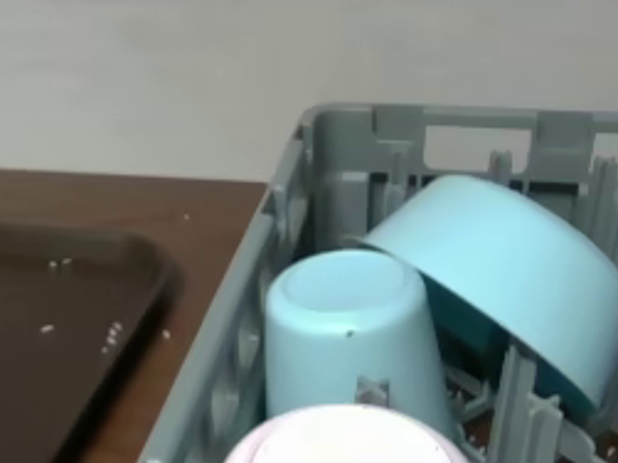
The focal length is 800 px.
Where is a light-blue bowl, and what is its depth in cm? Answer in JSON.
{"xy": [491, 245], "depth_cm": 29.2}
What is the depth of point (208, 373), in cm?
25.2
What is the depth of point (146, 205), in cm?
59.9
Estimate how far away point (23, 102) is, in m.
0.63
